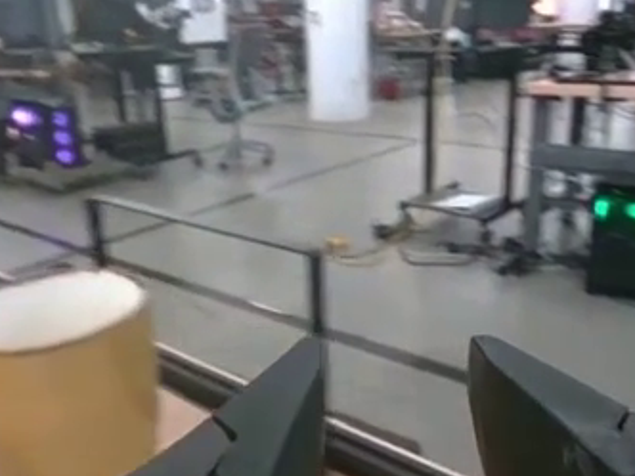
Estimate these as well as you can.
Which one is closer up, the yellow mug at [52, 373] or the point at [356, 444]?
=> the yellow mug at [52, 373]
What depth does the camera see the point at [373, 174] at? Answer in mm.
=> around 4579 millimetres
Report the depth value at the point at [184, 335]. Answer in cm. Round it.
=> around 247 centimetres
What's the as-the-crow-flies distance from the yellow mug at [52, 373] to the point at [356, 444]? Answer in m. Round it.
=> around 0.22 metres
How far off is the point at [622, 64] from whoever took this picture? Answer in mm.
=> around 2627 millimetres
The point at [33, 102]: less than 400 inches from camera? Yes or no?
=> yes
